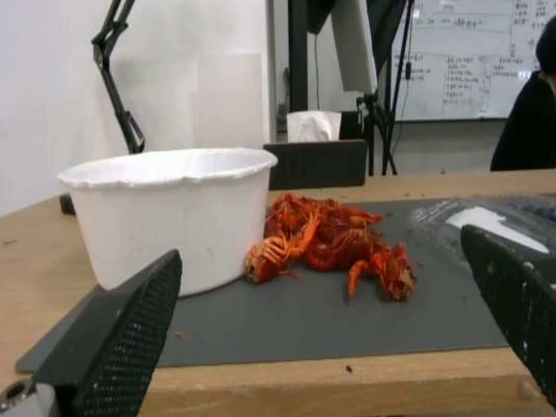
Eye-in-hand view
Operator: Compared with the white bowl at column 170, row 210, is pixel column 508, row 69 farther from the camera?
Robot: Yes
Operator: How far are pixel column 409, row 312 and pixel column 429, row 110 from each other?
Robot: 274.7 centimetres
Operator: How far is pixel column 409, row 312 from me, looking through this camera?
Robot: 28.6 centimetres
